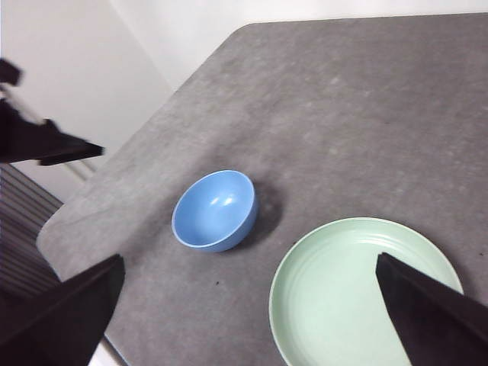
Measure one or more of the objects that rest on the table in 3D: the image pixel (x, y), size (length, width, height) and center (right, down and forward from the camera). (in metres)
- blue bowl: [218, 210]; [0.135, 0.130, 0.058]; [-0.033, 0.049, 0.519] m

